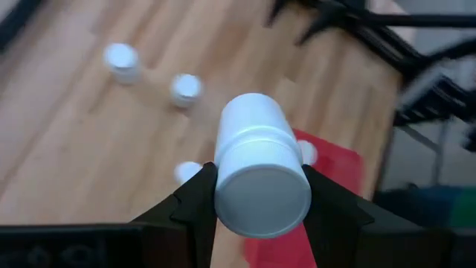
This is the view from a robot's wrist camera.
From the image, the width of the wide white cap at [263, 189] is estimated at 3.2 centimeters.
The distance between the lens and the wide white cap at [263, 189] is 8.4 centimeters.
